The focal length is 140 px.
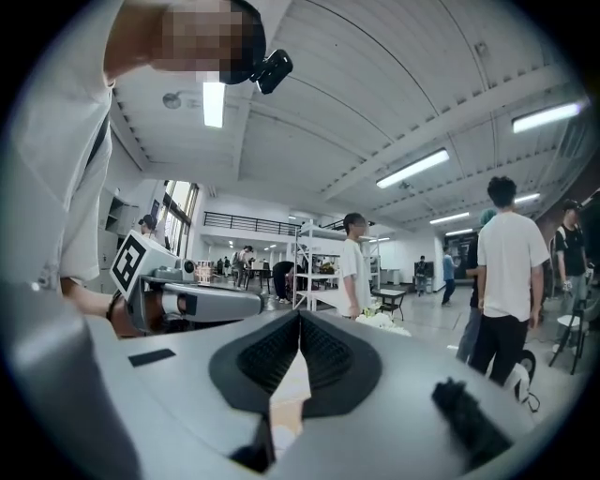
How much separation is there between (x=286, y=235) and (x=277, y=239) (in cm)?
45.4

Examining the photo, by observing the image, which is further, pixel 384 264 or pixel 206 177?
pixel 384 264

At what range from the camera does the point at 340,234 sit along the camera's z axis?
2877 mm

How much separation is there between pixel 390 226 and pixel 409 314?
2979 millimetres

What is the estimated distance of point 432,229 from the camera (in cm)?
424.4

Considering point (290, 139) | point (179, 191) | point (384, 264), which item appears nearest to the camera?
point (290, 139)

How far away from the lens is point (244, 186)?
259.4 cm

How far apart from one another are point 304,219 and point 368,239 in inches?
134.92

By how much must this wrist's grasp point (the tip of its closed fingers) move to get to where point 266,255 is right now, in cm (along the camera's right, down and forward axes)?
(-169.9, 68.9, 642.9)

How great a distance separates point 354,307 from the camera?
38.71 inches

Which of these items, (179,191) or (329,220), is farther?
(329,220)

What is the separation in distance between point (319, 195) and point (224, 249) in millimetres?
5472

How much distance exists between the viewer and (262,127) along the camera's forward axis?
1588mm

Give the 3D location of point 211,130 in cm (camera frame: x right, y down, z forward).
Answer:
(-130.4, -155.8, 150.5)

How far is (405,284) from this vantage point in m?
4.911

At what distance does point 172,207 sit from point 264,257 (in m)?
4.302

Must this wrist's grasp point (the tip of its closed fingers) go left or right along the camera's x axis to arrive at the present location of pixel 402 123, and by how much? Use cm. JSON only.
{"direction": "right", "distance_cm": 131.5}

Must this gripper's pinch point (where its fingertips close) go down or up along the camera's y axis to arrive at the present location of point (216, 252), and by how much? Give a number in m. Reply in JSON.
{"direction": "down", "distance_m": 0.573}

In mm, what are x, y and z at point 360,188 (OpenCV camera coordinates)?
(1353, -1197, 3075)

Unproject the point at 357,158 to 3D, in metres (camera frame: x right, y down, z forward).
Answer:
(0.939, -1.387, 2.137)

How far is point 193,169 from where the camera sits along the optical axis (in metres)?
2.142

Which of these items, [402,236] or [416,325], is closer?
[416,325]

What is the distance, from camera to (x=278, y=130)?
5.418ft

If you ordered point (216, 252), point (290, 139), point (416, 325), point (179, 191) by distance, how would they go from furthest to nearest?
point (216, 252)
point (179, 191)
point (416, 325)
point (290, 139)

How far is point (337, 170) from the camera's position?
8.165ft

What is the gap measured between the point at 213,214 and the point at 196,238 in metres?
1.531

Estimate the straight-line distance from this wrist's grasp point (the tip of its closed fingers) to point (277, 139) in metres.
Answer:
2.313
